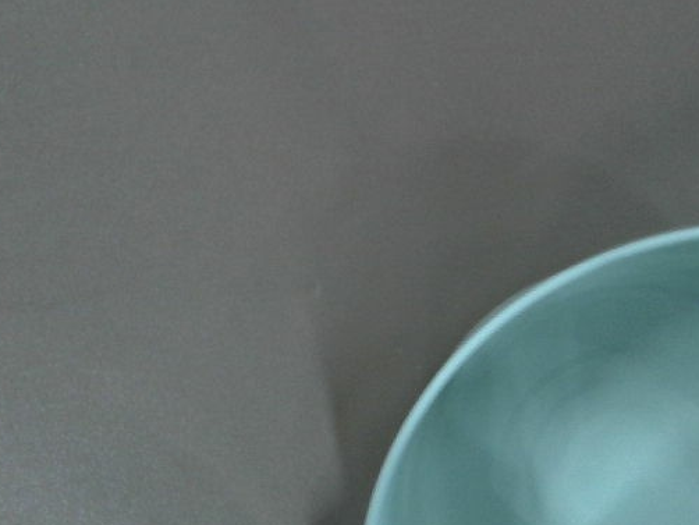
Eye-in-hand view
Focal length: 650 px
1. Does the surface at (229, 197) fall at a range of less than 32 centimetres from the camera?
yes
2. Please report the distance between the lens and the surface at (258, 408). Give it in centimetres.
15.6
3. How far back from the lens is the surface at (369, 280), in centimetres?
15.0
4. How far is the surface at (258, 408) away from the surface at (229, 197), in centimetres?
5.1
5. What's the distance to the surface at (479, 442) from the camera position, in centimetres?
14.9
6. What's the depth of the surface at (514, 522) in this frame, in centimetres?
15.1
7. Distance of the surface at (620, 361) from the lens, in centimetres?
14.7
